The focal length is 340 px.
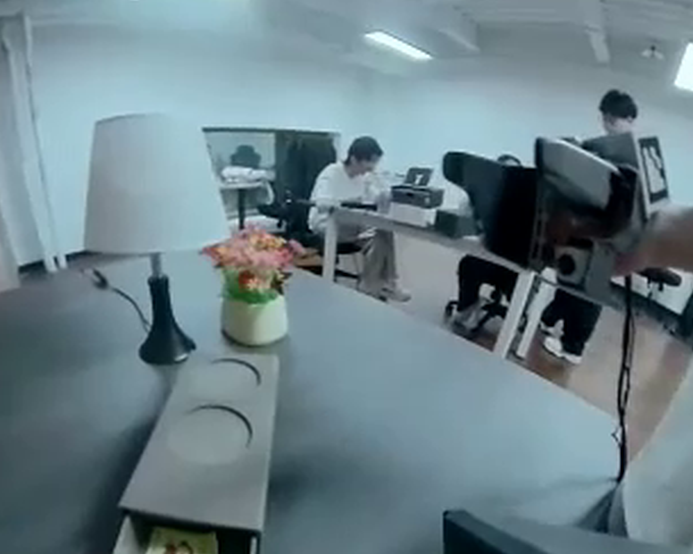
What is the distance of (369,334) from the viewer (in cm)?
65.2

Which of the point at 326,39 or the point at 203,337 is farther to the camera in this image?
the point at 326,39

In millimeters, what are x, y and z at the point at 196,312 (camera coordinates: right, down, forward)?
(-297, 66, 644)

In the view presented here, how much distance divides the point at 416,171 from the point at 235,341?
1890 mm

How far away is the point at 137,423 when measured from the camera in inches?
13.49

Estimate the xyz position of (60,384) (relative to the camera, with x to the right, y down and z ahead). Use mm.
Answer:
(-413, 149, 366)

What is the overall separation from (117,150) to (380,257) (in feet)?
6.99

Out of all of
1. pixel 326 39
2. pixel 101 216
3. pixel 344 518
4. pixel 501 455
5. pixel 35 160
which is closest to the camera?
pixel 344 518

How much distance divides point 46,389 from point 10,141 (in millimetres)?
3442

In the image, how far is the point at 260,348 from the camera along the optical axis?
55.1 cm

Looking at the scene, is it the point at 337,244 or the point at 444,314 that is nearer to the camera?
the point at 337,244

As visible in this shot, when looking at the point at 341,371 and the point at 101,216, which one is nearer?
the point at 101,216

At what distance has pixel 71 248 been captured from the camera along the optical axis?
277.1 centimetres

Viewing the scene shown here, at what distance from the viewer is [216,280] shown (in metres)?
0.81

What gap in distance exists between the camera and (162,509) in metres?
0.19

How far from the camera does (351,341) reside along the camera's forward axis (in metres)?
0.62

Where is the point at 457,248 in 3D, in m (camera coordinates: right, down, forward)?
(0.501, -0.132, 1.640)

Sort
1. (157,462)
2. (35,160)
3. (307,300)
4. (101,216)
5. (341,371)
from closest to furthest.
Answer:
(157,462) → (101,216) → (341,371) → (307,300) → (35,160)

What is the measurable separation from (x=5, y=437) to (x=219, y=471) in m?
0.31

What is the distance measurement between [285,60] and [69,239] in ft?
11.73

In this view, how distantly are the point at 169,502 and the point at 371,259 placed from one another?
2247 mm

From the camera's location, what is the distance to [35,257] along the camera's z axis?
252.0cm

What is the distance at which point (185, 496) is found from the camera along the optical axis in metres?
0.21
